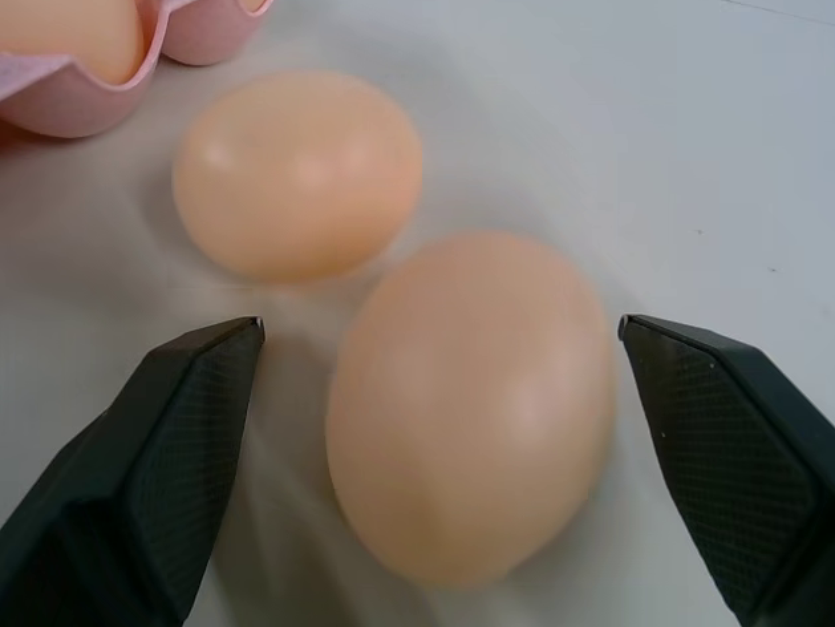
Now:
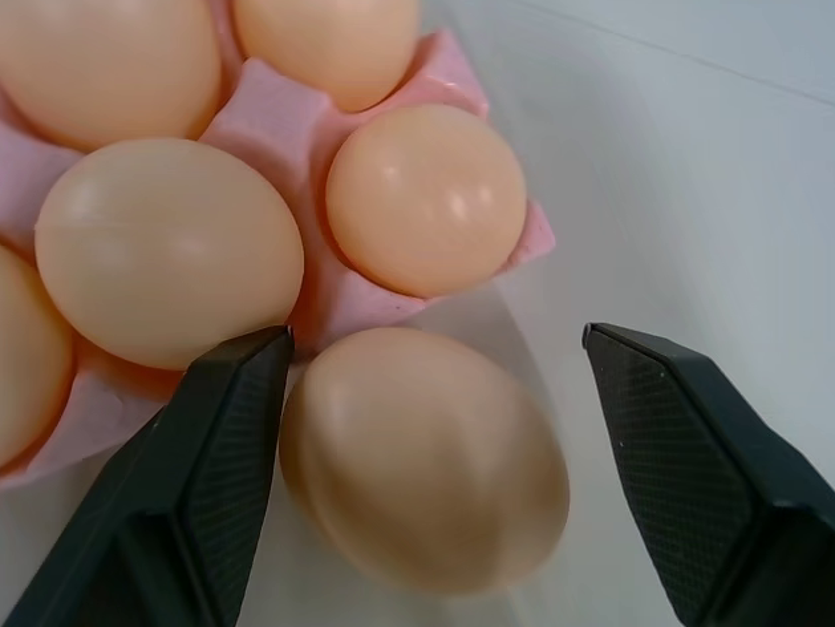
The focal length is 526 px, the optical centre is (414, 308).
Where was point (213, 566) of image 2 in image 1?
on the gripper
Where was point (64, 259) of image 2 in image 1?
out of view
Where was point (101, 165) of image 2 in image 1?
out of view
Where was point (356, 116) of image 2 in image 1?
out of view
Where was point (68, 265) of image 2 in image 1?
out of view
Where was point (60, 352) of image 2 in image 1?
out of view
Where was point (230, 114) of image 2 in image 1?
out of view
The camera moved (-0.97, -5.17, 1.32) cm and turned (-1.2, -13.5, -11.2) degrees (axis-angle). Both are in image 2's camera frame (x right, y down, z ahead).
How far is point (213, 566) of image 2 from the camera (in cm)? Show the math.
Match in image 1: it moves with the camera, so can't triangulate
Depth ≈ 6.2 cm
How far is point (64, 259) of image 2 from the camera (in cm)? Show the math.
Match in image 1: out of view, so can't triangulate
Depth ≈ 7.4 cm
